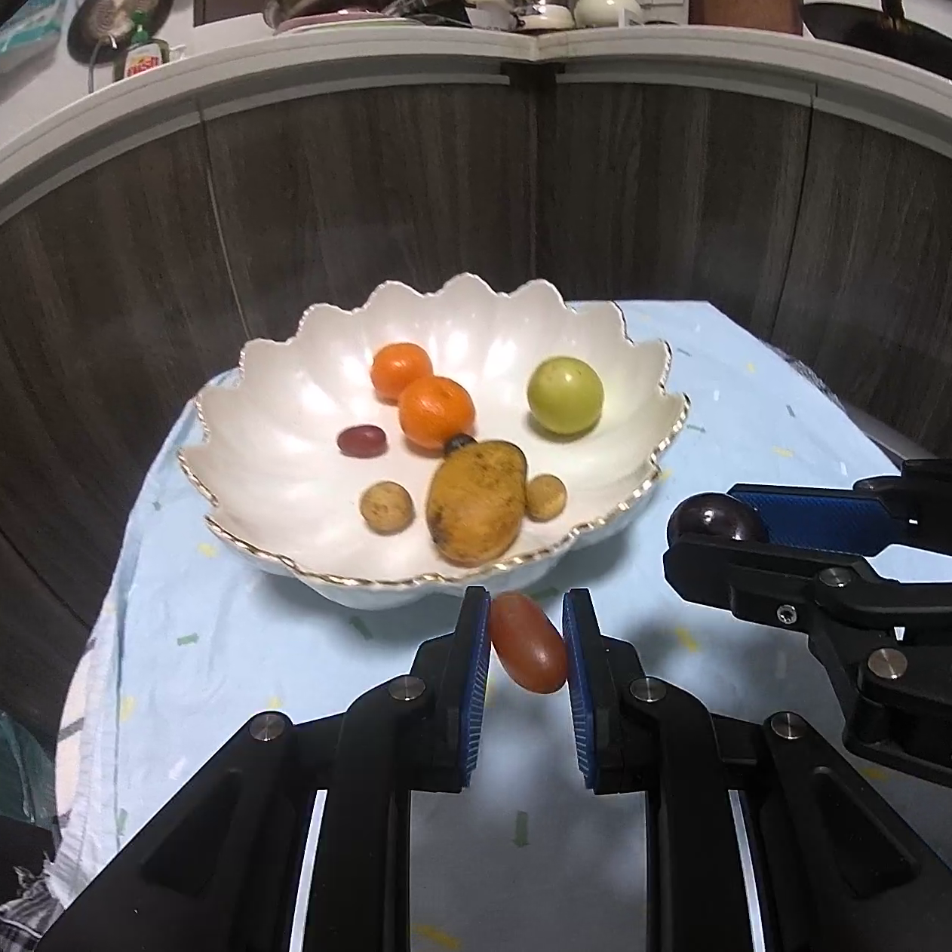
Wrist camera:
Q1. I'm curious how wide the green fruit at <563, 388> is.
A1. About 4.6 centimeters.

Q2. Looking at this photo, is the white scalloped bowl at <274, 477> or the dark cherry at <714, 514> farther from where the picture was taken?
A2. The white scalloped bowl.

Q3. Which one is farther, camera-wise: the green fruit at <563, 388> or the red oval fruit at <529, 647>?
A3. The green fruit.

